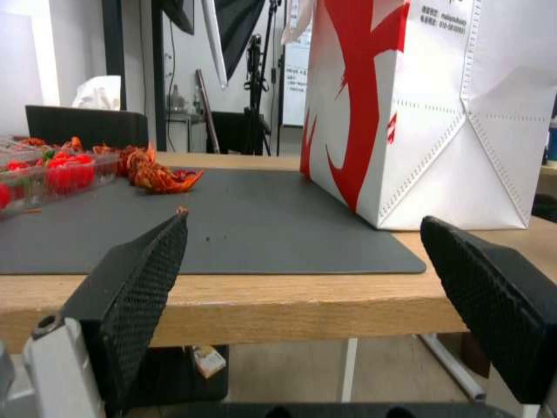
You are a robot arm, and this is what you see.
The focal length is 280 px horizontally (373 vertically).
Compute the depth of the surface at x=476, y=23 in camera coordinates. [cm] 27.1 centimeters.
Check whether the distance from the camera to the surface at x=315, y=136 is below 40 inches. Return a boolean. True
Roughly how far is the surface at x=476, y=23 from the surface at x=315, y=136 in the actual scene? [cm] 21.4 centimeters.
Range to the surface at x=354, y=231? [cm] 27.1 centimeters.
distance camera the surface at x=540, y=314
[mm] 70 millimeters.
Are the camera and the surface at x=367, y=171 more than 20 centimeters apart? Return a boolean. True
